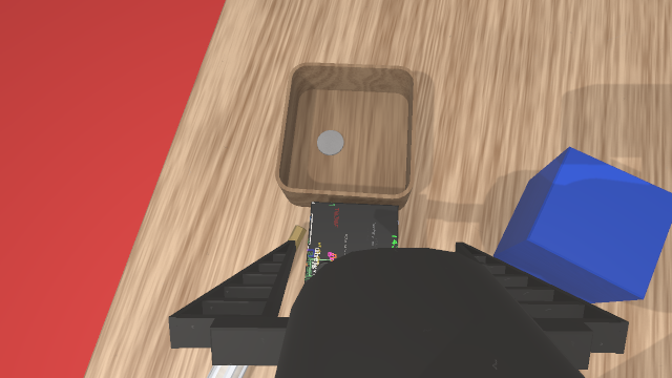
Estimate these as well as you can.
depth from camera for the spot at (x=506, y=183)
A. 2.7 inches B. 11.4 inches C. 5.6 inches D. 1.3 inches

B

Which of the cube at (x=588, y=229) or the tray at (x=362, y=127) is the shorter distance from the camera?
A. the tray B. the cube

B

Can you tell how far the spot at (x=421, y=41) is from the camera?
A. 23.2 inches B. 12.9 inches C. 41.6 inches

B

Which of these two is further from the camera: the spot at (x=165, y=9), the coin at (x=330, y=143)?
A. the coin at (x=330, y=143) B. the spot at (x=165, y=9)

B

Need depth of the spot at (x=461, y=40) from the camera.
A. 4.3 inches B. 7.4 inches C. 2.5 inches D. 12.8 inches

D

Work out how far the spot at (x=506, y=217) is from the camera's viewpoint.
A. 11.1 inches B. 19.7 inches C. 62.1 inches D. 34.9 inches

A

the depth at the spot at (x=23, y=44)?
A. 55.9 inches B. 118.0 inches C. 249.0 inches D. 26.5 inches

A

